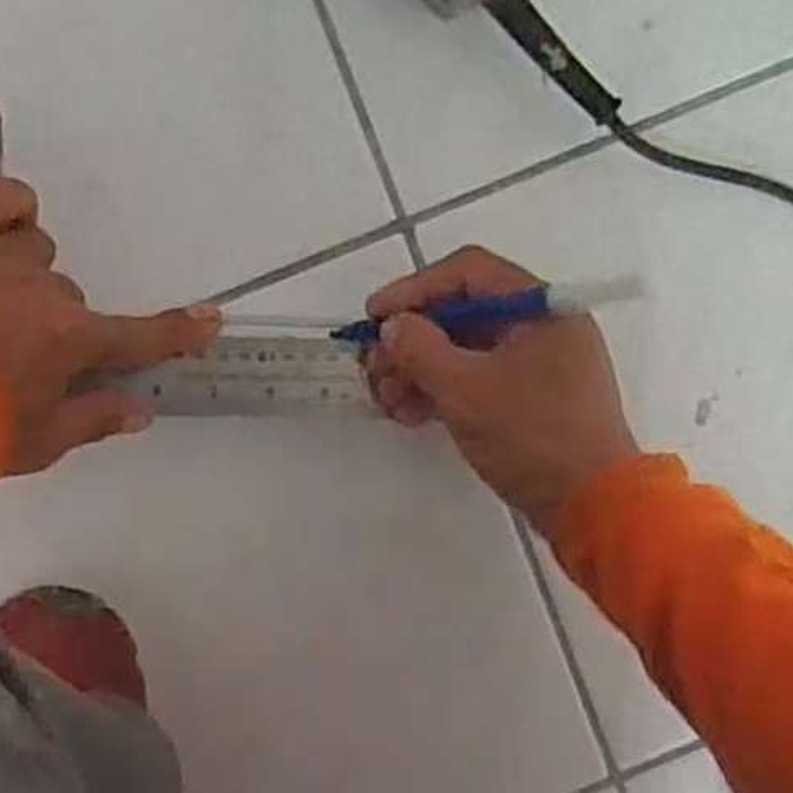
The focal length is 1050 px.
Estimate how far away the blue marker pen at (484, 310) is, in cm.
42.7
